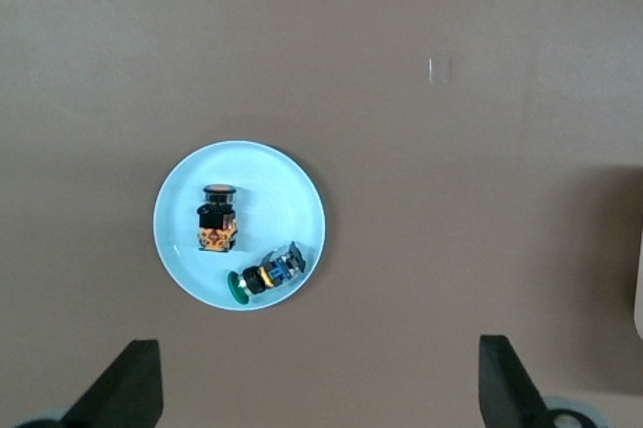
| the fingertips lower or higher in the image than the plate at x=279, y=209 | lower |
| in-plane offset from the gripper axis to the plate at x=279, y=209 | left by 0.075 meters, down by 0.046 meters |
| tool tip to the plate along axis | 0.425 meters |
